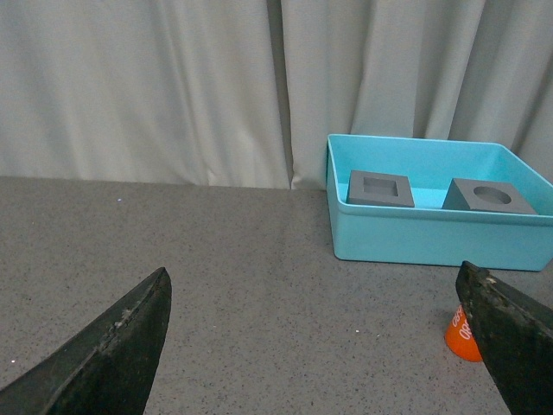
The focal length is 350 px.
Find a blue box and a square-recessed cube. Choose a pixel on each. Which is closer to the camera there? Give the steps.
Blue box: pixel (423, 233), depth ~ 46.0 cm
Square-recessed cube: pixel (377, 189), depth ~ 52.9 cm
Compare the depths: 46.0 < 52.9
Closer: blue box
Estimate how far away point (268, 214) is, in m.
0.60
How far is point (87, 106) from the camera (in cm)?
60.3
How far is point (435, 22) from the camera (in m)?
0.53
